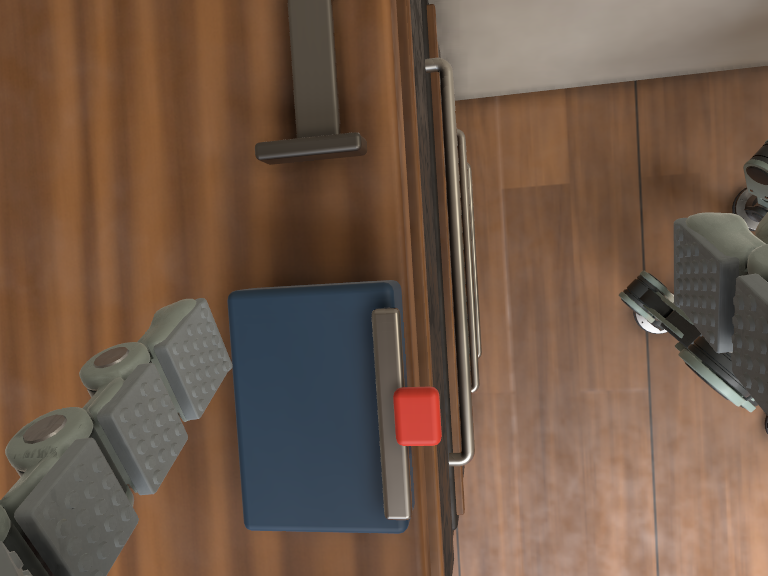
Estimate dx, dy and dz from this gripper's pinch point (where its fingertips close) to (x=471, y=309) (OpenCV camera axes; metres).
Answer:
(0.110, 0.027, 0.663)

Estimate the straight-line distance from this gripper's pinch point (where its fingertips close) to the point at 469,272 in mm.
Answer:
670

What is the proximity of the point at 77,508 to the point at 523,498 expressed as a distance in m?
1.309

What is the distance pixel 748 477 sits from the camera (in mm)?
1201

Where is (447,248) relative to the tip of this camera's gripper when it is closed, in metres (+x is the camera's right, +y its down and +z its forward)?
(0.066, -0.051, 0.566)

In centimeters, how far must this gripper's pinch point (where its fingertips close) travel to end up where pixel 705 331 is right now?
6.2

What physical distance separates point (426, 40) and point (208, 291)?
0.481 meters

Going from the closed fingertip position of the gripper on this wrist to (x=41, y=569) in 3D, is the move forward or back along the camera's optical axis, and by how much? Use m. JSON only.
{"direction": "back", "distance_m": 0.051}

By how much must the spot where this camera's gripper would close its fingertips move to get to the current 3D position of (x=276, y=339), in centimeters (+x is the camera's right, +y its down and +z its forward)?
(-6.8, 2.4, 15.4)

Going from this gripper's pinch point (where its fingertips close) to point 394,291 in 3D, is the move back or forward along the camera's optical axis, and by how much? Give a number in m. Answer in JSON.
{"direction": "forward", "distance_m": 0.147}

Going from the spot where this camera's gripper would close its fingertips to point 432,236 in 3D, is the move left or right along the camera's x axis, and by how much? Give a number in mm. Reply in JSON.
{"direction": "right", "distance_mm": 38}

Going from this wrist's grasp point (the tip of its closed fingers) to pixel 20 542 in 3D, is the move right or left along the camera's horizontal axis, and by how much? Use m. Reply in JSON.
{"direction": "left", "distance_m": 0.071}

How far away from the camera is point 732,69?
1168 mm

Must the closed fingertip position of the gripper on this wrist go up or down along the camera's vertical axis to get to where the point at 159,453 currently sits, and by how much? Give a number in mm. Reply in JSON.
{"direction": "down", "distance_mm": 33}

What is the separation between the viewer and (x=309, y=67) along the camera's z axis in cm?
33.4

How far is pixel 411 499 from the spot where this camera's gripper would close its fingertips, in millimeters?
171

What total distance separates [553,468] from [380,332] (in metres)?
1.119

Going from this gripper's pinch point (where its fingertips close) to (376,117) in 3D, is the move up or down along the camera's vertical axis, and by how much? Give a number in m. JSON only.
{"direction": "up", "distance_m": 0.102}

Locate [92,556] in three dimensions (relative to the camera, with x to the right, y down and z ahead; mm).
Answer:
(-51, 47, 103)

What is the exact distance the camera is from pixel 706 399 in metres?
1.208
